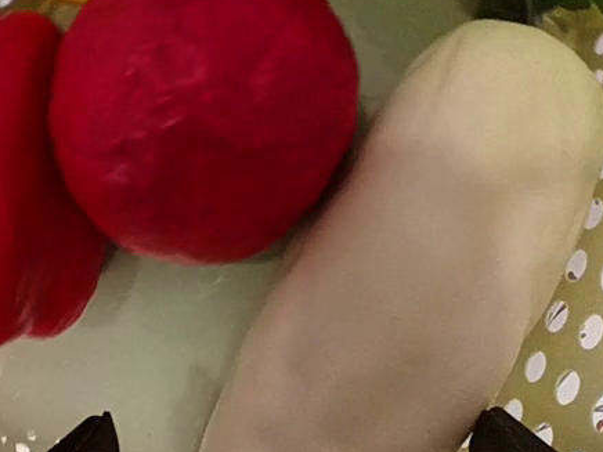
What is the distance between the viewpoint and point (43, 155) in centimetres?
9.7

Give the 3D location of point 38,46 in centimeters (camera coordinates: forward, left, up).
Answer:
(9.5, 6.3, 4.3)

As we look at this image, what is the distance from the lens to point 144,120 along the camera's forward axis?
0.08m

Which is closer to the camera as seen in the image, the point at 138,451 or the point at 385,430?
the point at 385,430

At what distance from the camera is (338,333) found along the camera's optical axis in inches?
3.58

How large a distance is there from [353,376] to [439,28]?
11.8 centimetres

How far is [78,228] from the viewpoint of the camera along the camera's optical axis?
0.365 ft

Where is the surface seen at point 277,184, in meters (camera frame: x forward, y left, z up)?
(0.094, 0.005, 0.008)

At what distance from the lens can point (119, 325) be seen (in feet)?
0.50

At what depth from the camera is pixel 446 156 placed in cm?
8.9

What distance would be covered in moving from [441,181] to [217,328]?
3.70 inches

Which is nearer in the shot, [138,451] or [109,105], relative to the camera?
[109,105]

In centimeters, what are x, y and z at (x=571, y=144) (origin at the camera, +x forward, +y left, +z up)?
(8.7, -5.7, 1.6)

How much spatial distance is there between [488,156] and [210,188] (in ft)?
0.18

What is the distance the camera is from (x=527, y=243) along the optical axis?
0.09 metres

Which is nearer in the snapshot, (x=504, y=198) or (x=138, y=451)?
(x=504, y=198)

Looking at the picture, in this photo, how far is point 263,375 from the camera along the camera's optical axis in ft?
0.32

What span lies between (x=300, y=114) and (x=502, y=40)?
48 millimetres

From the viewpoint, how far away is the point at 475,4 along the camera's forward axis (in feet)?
0.48

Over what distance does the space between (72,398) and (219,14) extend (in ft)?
0.48
